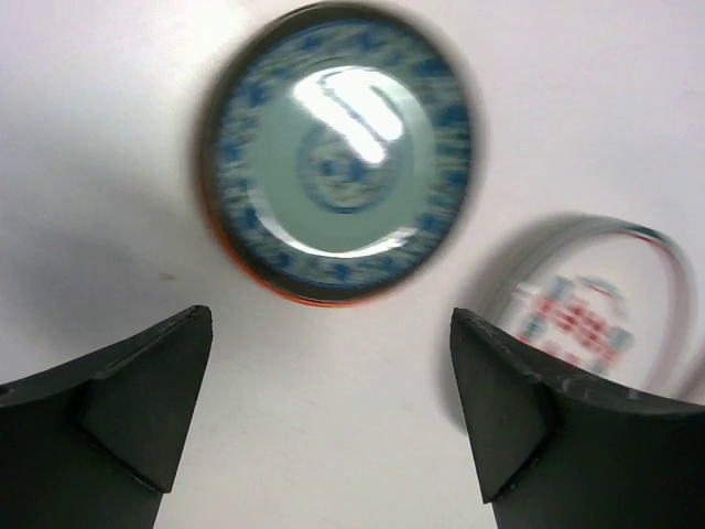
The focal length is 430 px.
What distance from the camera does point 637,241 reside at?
304 millimetres

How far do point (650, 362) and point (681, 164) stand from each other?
0.539ft

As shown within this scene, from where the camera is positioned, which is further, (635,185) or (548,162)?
(635,185)

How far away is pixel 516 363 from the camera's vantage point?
0.307 ft

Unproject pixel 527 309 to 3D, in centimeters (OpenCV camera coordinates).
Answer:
(12.8, 2.8, 30.2)

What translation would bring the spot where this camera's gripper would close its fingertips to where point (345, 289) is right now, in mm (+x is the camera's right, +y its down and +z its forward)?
(6, -5, 100)

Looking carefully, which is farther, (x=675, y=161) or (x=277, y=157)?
(x=675, y=161)

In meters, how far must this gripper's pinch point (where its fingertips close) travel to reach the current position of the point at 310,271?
0.094

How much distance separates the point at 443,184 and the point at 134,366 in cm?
20.1

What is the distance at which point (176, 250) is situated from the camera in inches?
9.10

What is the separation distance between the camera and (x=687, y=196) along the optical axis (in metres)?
0.362

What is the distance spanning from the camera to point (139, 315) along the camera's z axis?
23.5cm

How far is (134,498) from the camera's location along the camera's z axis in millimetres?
97

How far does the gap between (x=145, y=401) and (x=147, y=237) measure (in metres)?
0.142

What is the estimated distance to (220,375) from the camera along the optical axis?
26.2 cm

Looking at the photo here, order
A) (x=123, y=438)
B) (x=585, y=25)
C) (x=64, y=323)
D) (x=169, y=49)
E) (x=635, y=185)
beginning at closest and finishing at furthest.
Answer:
(x=123, y=438)
(x=169, y=49)
(x=64, y=323)
(x=585, y=25)
(x=635, y=185)

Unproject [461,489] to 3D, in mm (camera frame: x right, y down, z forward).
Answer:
(102, 193, 376)

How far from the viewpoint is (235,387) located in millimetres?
269

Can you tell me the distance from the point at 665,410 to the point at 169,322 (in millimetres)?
115

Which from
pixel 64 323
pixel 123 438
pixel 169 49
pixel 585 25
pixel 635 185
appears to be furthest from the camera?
pixel 635 185

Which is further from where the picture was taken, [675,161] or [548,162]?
[675,161]

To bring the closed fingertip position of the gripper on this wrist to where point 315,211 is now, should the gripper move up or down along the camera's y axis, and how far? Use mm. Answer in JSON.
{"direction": "up", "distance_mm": 48}

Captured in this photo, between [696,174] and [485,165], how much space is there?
215 mm

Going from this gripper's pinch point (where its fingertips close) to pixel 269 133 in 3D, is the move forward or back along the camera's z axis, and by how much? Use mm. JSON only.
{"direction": "forward", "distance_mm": 64}

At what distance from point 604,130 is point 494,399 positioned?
285 mm

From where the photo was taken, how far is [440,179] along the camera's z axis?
251 millimetres

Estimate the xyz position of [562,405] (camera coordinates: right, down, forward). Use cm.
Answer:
(3.6, 2.3, 7.2)
